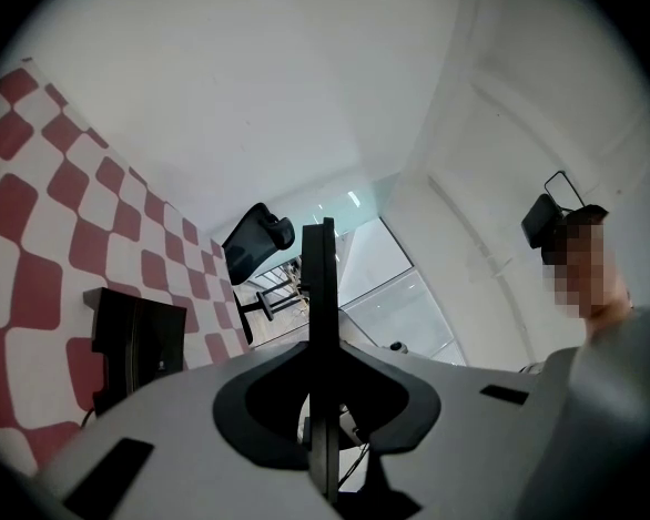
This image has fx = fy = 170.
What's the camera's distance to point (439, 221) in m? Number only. 2.16
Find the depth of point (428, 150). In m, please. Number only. 1.68
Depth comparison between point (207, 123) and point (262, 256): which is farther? point (262, 256)
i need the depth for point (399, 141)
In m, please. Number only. 1.25
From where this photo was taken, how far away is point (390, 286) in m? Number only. 2.16
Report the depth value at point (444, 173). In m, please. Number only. 1.97
